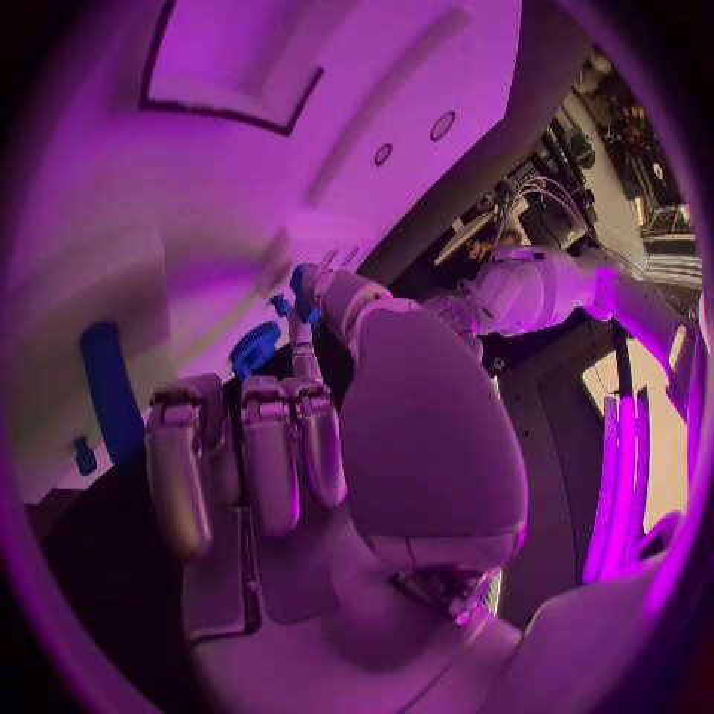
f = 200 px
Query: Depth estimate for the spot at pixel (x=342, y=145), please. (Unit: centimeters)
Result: roughly 7.6 cm
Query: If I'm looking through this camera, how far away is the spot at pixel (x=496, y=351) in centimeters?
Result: roughly 242.1 cm
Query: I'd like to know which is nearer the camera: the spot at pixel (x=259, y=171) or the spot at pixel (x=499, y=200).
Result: the spot at pixel (x=259, y=171)
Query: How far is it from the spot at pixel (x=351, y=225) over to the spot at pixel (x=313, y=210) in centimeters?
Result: roughly 5.1 cm
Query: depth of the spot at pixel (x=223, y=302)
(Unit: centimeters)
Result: roughly 11.2 cm
